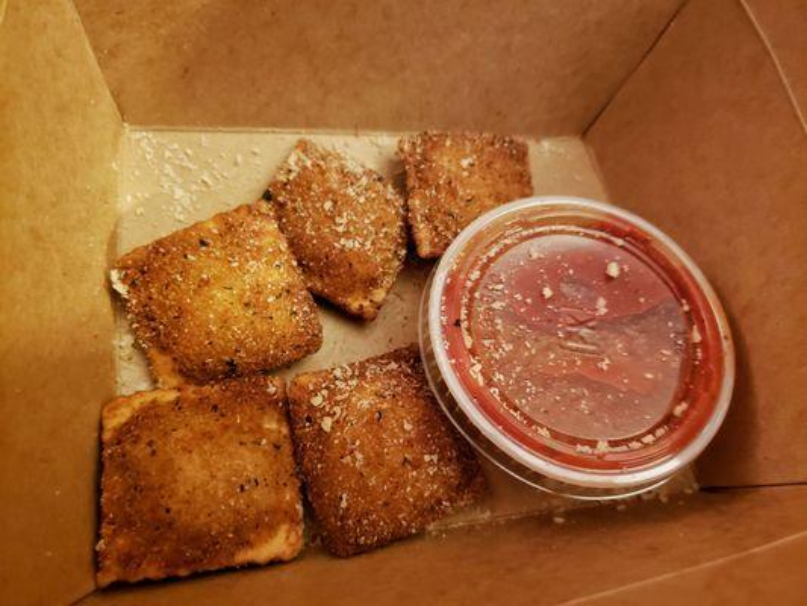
how far away is the clear plastic lid from the camera in this shot
11 in

I want to know how far the spot at pixel (117, 31) is from the camera.
11 in

What is the depth value of the toasted ravioli piece located at (377, 452)?
10 in

am i right that the spot at pixel (553, 352) is further from camera than the spot at pixel (576, 115)
Write 1 for yes and 0 for no.
0

Distance of the spot at pixel (442, 431) from the lens?
11 in

